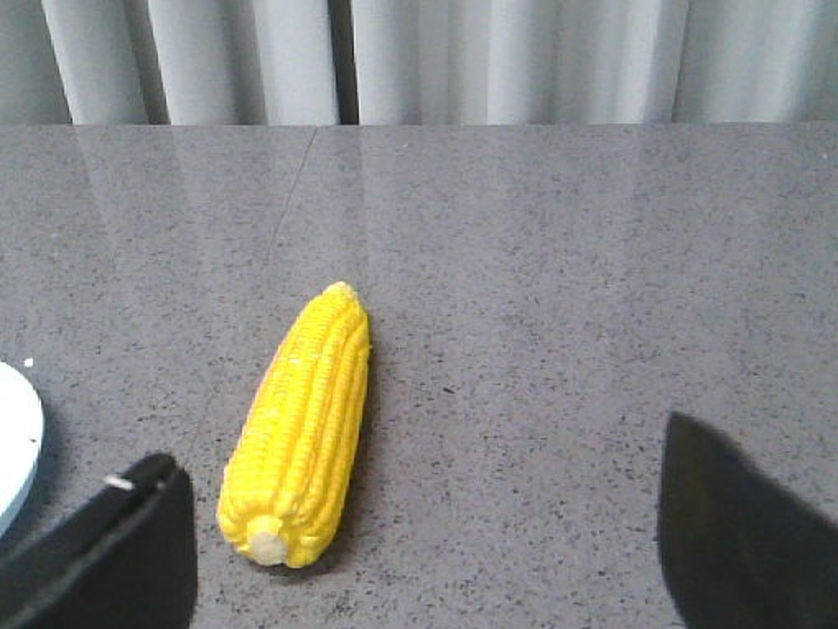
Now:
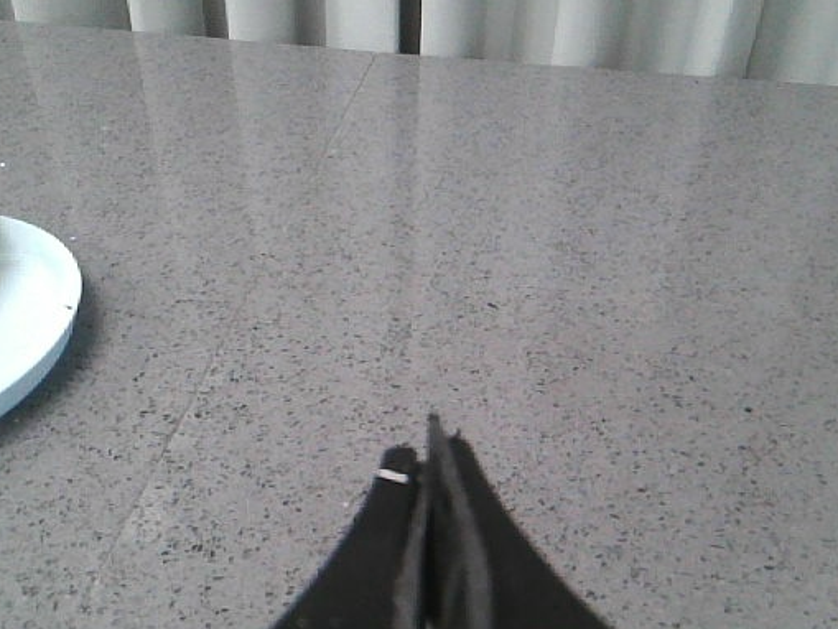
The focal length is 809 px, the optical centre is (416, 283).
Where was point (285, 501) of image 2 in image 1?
[261, 625]
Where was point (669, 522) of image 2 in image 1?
[629, 604]
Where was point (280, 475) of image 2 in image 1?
[254, 597]
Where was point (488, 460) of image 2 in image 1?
[454, 558]
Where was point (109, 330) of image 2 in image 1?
[74, 458]
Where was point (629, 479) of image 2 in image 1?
[590, 563]
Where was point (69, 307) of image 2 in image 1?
[34, 439]
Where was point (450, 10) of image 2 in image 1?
[384, 80]
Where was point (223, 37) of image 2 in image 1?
[164, 123]
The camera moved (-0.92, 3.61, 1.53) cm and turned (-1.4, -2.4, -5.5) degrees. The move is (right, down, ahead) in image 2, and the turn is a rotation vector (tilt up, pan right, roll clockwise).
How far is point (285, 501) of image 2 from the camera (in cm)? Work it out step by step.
In image 1: (261, 625)
Lens distortion: small
With the camera's turn undone = (261, 625) rotated by (1.4, 2.4, 5.5) degrees = (267, 585)
Parallax in y = 585 - 501 = 84 px
Pixels from centre = 585 - 283 = 302 px
Depth = (focal length · move down - pixels from centre · move ahead) / parallax = (809 · 3.61 - 302 · 1.53) / 84 = (2920.49 - 462.06) / 84 = 2458.43 / 84 = 29.3 cm
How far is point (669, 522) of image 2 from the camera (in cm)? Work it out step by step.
In image 1: (629, 604)
Lens distortion: small
With the camera's turn undone = (629, 604) rotated by (1.4, 2.4, 5.5) degrees = (632, 605)
Parallax in y = 605 - 522 = 83 px
Pixels from centre = 605 - 283 = 322 px
Depth = (focal length · move down - pixels from centre · move ahead) / parallax = (809 · 3.61 - 322 · 1.53) / 83 = (2920.49 - 492.66) / 83 = 2427.83 / 83 = 29.3 cm
